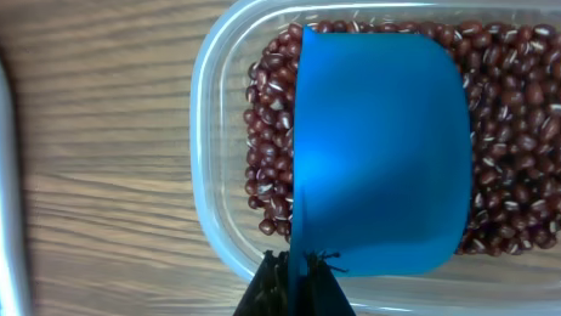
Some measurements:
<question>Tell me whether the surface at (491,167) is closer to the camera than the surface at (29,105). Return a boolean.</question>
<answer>True</answer>
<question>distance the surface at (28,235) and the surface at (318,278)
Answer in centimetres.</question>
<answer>About 25.2 centimeters.</answer>
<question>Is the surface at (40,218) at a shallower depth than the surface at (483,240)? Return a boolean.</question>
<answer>False</answer>
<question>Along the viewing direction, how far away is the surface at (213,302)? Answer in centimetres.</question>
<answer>About 24.3 centimeters.</answer>
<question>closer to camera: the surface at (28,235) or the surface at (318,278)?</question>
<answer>The surface at (318,278).</answer>
